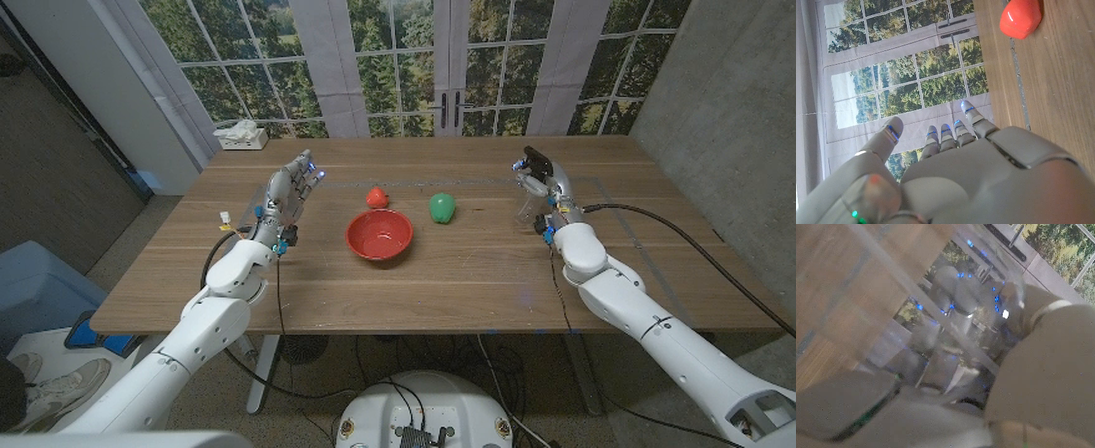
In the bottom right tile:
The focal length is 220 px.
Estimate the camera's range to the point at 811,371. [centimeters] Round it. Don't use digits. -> thirty-seven centimetres
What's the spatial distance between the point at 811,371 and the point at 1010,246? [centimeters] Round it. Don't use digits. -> forty-four centimetres
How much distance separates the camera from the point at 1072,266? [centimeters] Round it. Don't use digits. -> forty-nine centimetres
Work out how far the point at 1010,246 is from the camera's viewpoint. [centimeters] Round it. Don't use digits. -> fifty-one centimetres
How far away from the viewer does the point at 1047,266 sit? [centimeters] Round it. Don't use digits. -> fifty centimetres
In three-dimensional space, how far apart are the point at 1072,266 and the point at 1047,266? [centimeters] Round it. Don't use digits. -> seven centimetres
